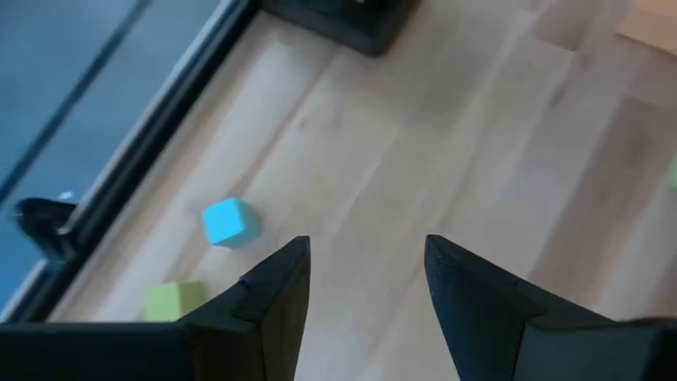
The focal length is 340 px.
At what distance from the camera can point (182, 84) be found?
314mm

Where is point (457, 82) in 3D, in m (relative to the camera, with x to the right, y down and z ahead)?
(0.097, -0.093, 0.284)

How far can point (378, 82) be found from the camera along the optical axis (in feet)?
0.97

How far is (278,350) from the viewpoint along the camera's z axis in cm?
7.0

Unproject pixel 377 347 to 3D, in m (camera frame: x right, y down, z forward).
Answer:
(0.026, 0.112, 0.248)

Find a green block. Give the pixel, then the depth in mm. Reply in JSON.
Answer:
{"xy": [174, 302], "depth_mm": 253}

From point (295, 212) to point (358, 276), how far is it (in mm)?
73

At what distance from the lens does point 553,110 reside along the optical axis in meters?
0.27

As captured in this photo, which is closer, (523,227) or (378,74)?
(523,227)

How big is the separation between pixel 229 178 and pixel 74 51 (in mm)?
1843

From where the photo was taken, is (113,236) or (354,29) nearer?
(354,29)

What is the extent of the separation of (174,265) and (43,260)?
0.368 ft

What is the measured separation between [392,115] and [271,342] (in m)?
0.25

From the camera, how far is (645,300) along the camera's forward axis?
8.88 inches

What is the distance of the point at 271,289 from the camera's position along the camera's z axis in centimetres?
7.0

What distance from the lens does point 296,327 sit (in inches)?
3.30

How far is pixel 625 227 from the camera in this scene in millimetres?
237

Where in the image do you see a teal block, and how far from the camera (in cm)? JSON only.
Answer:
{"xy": [225, 221], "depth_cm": 26.1}

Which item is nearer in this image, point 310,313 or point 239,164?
point 310,313
